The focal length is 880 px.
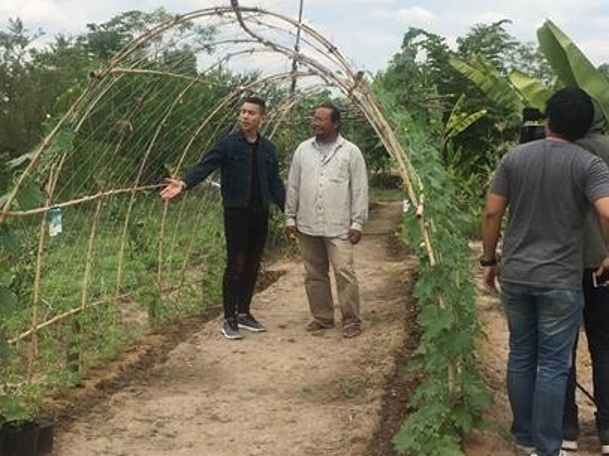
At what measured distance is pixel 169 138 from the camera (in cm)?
806

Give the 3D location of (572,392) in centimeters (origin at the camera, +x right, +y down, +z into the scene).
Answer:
(142, 87, 474)

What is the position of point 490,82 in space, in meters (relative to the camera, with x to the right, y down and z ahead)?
(1.37, -1.07, 6.47)

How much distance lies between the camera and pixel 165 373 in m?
6.42

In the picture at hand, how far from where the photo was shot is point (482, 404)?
179 inches

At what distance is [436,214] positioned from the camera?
16.0ft

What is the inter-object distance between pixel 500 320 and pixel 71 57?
11898 millimetres

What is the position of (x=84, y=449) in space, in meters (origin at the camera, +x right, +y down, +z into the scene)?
(-1.22, 1.23, 4.90)

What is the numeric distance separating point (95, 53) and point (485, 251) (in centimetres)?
1394

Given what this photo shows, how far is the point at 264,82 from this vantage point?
7.76 m

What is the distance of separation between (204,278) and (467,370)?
4.66 m

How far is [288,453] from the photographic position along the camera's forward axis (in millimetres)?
4824

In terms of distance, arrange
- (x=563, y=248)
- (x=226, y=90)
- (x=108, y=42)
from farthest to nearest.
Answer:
(x=108, y=42), (x=226, y=90), (x=563, y=248)

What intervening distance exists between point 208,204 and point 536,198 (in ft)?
19.0

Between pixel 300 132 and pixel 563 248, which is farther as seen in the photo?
pixel 300 132

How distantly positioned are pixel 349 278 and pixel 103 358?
80.2 inches

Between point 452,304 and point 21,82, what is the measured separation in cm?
1312

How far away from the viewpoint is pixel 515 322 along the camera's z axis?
14.5 feet

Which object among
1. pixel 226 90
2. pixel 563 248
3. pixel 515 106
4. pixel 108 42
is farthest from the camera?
pixel 108 42

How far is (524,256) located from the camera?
4290mm

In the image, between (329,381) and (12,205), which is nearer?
(12,205)

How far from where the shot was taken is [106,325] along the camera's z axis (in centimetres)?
717

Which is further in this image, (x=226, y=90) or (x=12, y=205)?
(x=226, y=90)
